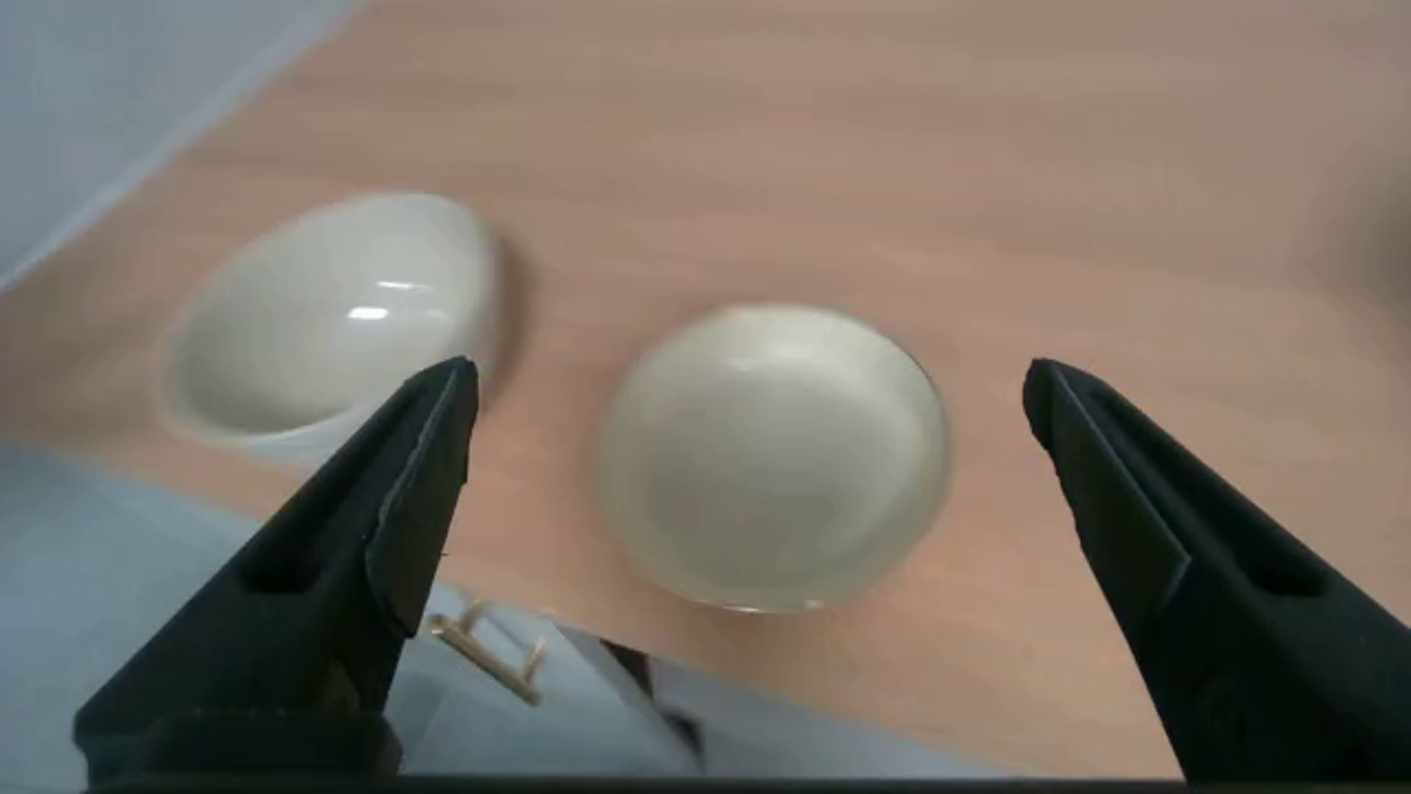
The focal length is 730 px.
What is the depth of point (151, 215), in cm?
54.2
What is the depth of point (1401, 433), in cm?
26.4
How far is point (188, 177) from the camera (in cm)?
56.1
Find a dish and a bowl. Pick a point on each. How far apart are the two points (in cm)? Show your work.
Dish: at (772, 453), depth ≈ 31.3 cm
Bowl: at (331, 312), depth ≈ 37.4 cm
Gap in the image plane ≈ 23.2 cm
Depth gap = 37.4 - 31.3 = 6.1 cm
Straight-line distance = √(gap in the image plane² + depth gap²) = √(23.2² + 6.1²) = 24.0 cm
